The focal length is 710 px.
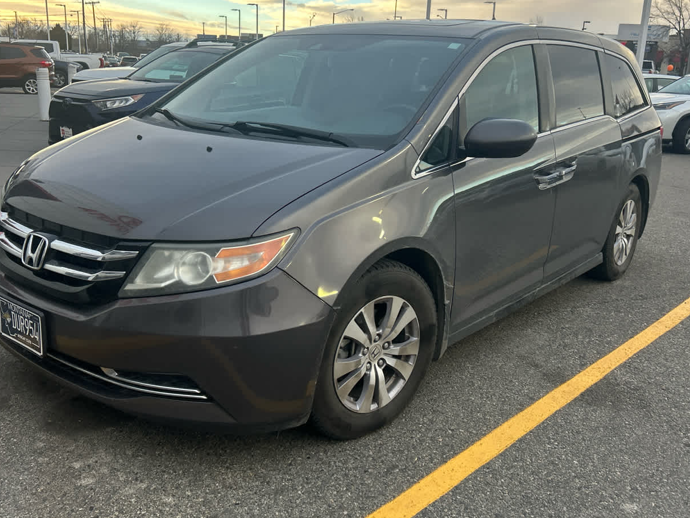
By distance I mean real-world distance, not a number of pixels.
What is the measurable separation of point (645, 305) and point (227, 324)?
3465 millimetres

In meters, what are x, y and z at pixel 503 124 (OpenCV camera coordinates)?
(0.70, -0.60, 3.17)

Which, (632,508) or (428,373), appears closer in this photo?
(632,508)

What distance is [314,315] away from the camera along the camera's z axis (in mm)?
2533

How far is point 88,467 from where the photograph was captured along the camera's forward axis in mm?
2720

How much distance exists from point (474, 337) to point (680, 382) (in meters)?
1.08

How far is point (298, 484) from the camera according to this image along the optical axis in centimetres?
271

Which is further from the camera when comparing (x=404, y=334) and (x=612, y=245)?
(x=612, y=245)

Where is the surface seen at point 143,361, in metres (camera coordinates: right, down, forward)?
(-0.70, 0.36, 2.45)

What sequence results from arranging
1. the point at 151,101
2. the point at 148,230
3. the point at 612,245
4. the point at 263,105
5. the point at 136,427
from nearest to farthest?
the point at 148,230 → the point at 136,427 → the point at 263,105 → the point at 612,245 → the point at 151,101

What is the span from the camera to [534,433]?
317 centimetres

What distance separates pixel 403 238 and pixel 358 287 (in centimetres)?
31

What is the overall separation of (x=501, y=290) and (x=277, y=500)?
164 cm

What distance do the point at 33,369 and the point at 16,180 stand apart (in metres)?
0.88

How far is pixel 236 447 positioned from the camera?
9.58 ft

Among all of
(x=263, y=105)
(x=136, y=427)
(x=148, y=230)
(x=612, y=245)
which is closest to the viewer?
(x=148, y=230)

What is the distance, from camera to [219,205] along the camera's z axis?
8.39 feet

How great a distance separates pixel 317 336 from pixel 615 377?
1.96 meters

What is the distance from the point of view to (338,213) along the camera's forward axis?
2645 millimetres

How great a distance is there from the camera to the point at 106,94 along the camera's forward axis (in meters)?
8.30

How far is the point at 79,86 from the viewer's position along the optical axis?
8.65 m

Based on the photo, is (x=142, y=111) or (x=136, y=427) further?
(x=142, y=111)

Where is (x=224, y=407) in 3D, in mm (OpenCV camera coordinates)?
(-429, 525, 2519)
